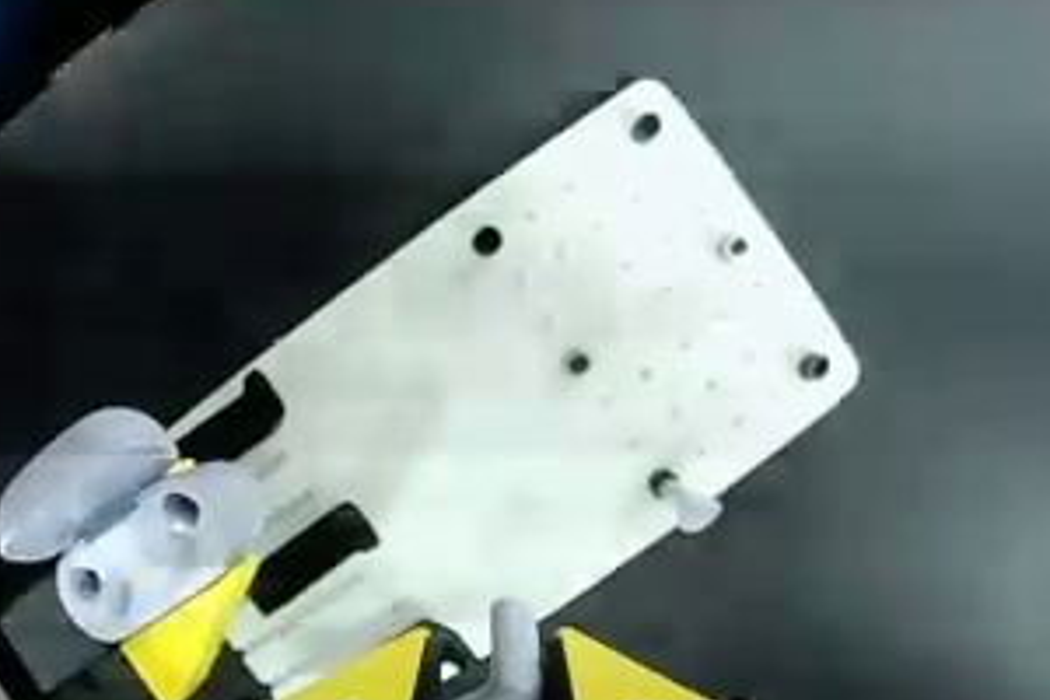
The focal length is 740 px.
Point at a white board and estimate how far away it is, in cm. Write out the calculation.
Pixel: (603, 327)
Edges: (381, 265), (603, 576)
Span in pixels = √((603 − 381)² + (576 − 265)²) = 382 px
Real span ≈ 15.8 cm
Distance from the camera = focal length × real span ÷ span in pixels = 740 × 15.8 ÷ 382 = 30.6 cm
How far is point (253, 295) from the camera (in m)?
0.305
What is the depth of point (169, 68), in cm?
30.1
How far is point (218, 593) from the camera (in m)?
0.152
